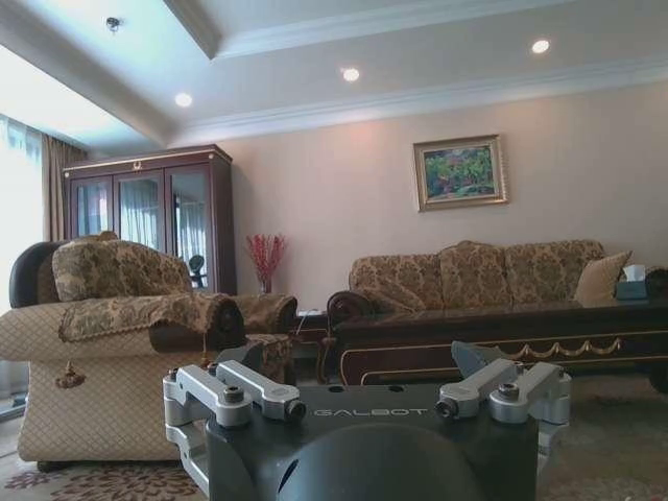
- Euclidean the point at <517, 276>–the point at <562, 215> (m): 0.78
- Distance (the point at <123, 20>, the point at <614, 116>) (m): 3.88
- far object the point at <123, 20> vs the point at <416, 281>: point at <416, 281>
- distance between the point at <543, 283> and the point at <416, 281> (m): 0.96
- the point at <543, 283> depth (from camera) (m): 3.14
